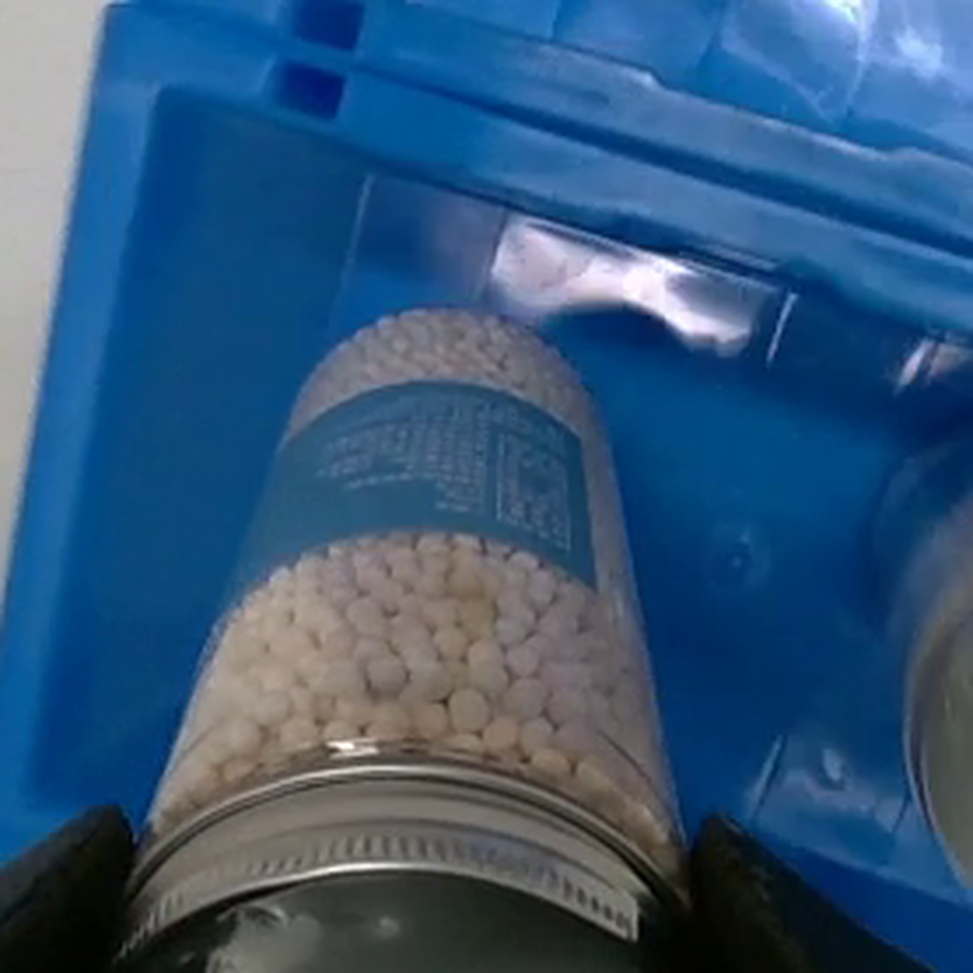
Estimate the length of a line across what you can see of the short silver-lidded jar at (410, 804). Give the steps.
Actual size ≈ 5.0 cm
Endpoints: (152, 829), (668, 780)
Size in pixels = √((668 − 152)² + (829 − 780)²) = 518 px
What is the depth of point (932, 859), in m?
0.334
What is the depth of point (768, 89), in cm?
29.6
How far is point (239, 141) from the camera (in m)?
0.241
